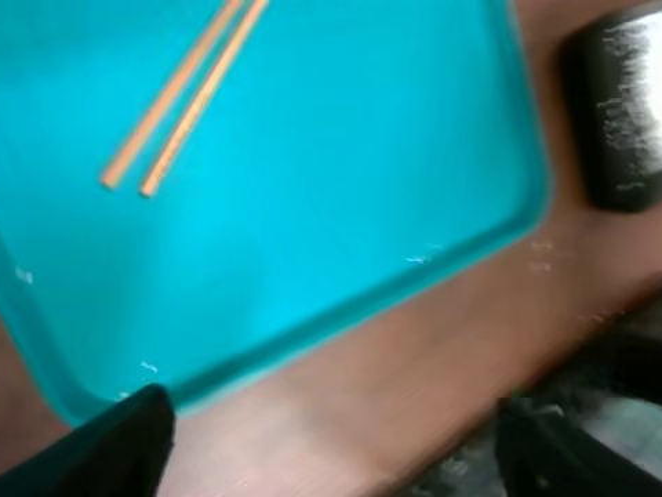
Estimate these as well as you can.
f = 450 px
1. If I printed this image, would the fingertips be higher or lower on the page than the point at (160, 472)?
Higher.
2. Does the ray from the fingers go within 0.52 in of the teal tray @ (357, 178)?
Nope.
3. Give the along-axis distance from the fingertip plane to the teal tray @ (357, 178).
25.5 cm.
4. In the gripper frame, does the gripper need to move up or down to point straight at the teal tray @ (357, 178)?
Down.
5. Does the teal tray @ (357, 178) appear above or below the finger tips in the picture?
Above.
